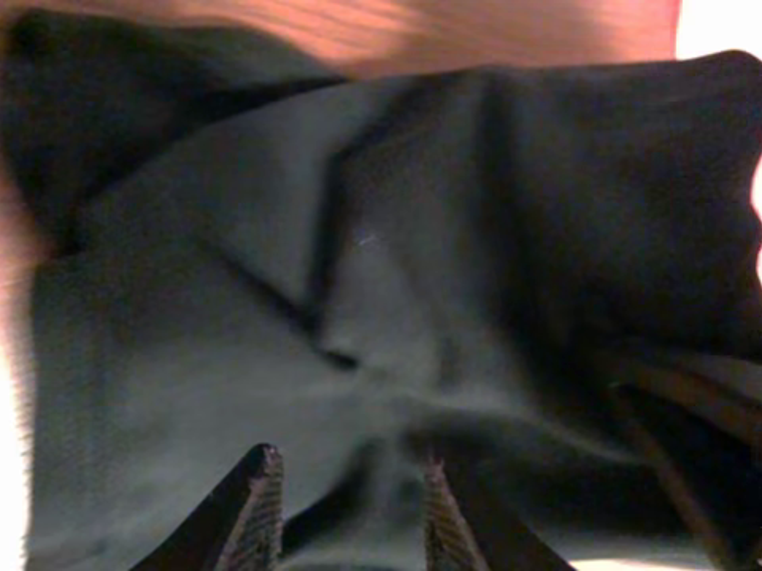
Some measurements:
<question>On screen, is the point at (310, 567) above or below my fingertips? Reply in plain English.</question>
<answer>In the picture, the point at (310, 567) is below the fingertips.</answer>
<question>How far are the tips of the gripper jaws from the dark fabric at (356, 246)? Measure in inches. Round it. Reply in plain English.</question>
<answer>Right now, the dark fabric at (356, 246) is 4 inches from the gripper tips.</answer>
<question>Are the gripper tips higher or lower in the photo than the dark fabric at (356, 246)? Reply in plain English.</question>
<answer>In the photo, the gripper tips appear lower than the dark fabric at (356, 246).</answer>
